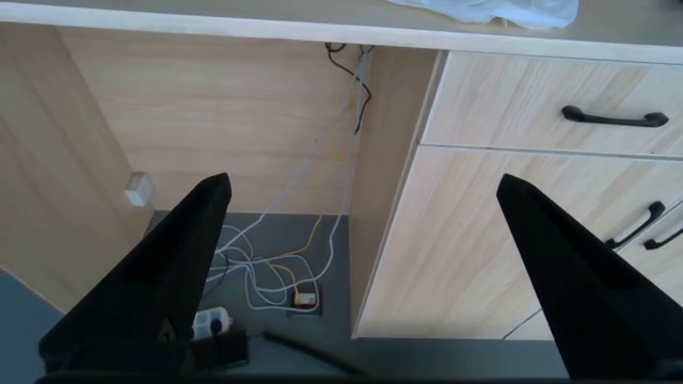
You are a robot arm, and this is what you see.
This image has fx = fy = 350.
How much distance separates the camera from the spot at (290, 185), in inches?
Seen from the camera, the spot at (290, 185) lies at a depth of 48.8 inches.
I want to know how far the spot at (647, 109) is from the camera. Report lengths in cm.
Along the camera's viewing axis, the spot at (647, 109) is 43.5 centimetres out.
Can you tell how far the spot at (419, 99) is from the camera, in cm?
Along the camera's viewing axis, the spot at (419, 99) is 45.4 centimetres out.
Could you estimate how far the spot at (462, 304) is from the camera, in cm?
From the lens, the spot at (462, 304) is about 88.1 centimetres away.
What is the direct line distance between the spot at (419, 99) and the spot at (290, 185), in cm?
The estimated distance from the spot at (290, 185) to the spot at (419, 99) is 83.7 centimetres.
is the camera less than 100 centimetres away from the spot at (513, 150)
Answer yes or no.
yes
